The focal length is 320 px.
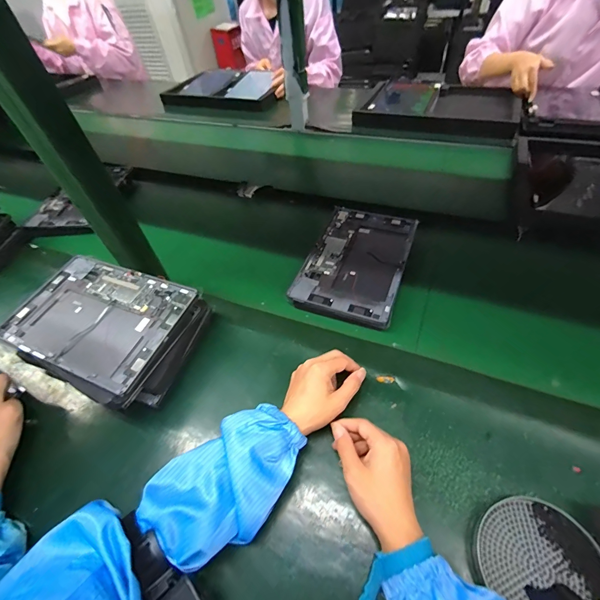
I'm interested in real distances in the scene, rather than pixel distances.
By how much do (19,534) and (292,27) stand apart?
3.393 ft

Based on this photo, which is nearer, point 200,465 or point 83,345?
point 200,465

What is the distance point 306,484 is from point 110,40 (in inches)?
74.97

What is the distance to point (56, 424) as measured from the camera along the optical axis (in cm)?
48.4

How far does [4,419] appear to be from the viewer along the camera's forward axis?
39.6cm

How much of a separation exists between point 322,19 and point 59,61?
4.297 ft

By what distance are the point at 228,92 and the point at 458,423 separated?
1.299 m

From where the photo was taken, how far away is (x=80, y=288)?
49.4 centimetres

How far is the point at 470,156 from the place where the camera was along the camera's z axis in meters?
0.811

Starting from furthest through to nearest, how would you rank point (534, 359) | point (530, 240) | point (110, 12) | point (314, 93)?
1. point (110, 12)
2. point (314, 93)
3. point (530, 240)
4. point (534, 359)

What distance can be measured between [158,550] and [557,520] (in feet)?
1.291

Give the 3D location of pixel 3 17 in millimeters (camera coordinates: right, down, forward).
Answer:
(-265, -253, 284)

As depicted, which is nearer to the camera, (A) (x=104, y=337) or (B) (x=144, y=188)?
(A) (x=104, y=337)

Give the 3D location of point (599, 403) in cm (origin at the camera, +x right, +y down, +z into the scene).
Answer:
(36.9, 12.7, 39.0)

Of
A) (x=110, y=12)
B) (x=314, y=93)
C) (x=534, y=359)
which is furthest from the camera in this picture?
(x=110, y=12)

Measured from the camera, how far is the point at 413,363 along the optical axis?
449 mm

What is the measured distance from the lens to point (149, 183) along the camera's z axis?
862 millimetres

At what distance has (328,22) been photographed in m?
1.183

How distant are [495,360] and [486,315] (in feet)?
0.270

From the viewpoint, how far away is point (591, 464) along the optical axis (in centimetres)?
35.0

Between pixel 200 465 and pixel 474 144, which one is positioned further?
pixel 474 144

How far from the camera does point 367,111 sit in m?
0.932

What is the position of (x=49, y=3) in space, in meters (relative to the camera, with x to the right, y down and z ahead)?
(-1.099, -1.302, 1.393)
